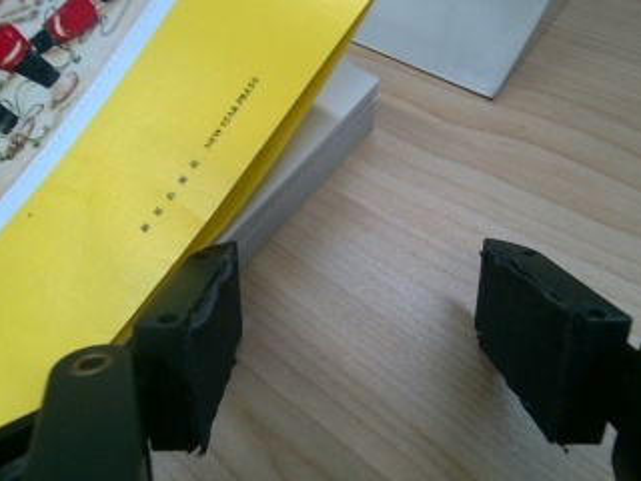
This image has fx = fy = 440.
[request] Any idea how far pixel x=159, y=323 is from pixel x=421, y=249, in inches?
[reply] 3.0
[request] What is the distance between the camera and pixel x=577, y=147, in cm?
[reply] 13.7
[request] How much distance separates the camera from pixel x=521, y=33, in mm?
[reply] 163
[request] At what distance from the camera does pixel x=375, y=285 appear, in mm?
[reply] 113
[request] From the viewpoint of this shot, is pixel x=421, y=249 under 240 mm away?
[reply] Yep
